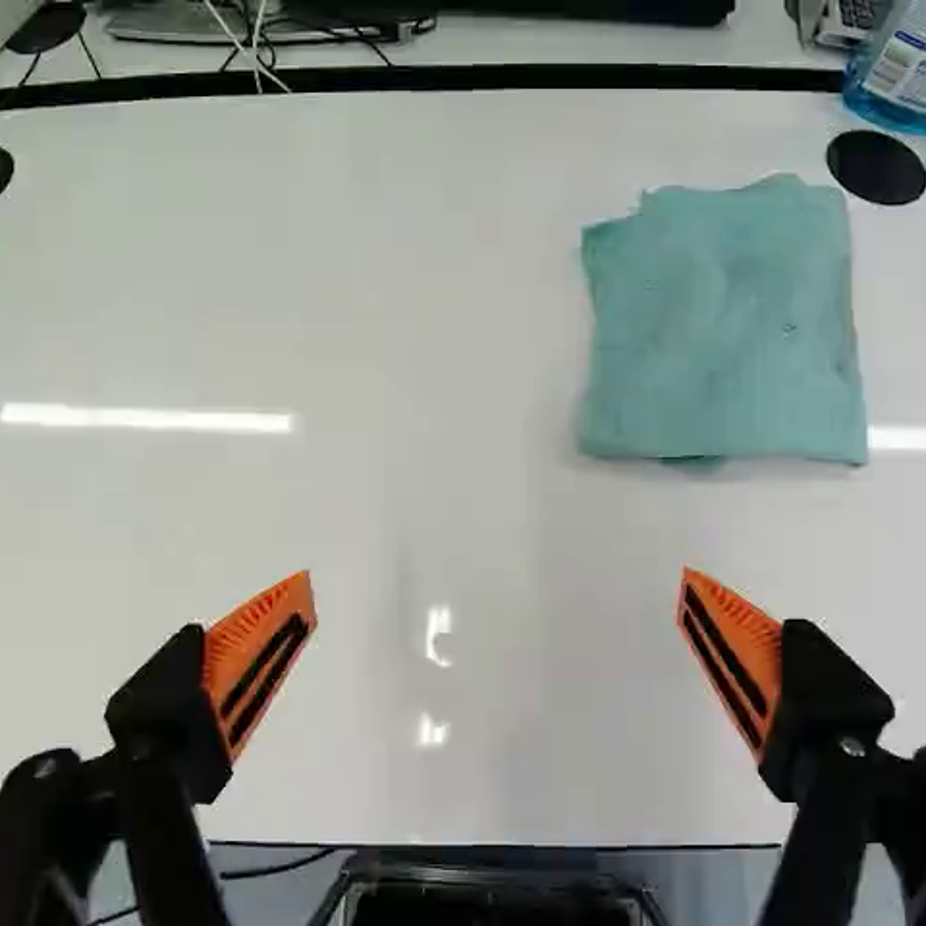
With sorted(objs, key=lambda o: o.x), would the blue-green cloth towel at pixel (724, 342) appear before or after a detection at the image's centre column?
after

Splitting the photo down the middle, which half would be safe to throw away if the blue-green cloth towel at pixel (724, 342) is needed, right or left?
left

